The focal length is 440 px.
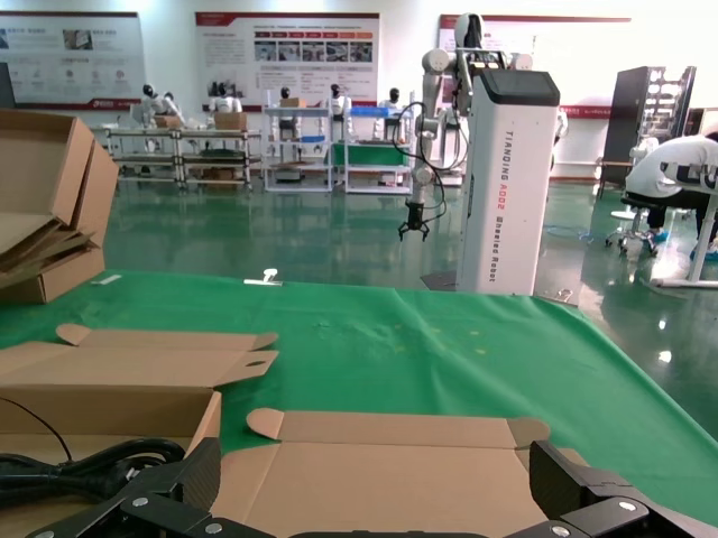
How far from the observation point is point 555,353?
2.046ft

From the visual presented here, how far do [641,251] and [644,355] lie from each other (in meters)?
1.910

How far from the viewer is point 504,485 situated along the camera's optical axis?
1.261ft

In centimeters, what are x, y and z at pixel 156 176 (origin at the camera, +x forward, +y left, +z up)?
(606.2, 283.9, 131.2)

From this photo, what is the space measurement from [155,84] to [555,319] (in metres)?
6.540

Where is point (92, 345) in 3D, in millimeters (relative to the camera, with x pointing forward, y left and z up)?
(599, 370, -103)

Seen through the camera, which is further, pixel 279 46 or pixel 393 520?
pixel 279 46

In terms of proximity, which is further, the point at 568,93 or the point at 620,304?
the point at 568,93

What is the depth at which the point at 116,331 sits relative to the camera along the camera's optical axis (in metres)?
0.643

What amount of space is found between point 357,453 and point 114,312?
50.4 cm

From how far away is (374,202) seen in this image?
5271mm

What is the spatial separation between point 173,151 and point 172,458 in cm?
607.5

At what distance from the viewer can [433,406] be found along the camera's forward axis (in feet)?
1.625

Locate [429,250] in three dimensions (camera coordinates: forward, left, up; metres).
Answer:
(3.563, -0.549, 0.166)

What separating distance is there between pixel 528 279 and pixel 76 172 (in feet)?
4.610

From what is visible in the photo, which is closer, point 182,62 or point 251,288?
point 251,288

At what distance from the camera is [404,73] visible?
5790mm

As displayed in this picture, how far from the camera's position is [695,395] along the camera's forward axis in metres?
1.759

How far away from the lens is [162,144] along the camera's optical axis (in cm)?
584.2

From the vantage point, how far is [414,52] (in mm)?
5713

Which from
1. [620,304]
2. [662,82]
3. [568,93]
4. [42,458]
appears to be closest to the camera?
[42,458]

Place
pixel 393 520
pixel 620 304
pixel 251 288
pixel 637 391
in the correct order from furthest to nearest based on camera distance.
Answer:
pixel 620 304 > pixel 251 288 > pixel 637 391 > pixel 393 520

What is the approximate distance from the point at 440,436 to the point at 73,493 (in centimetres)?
33.0
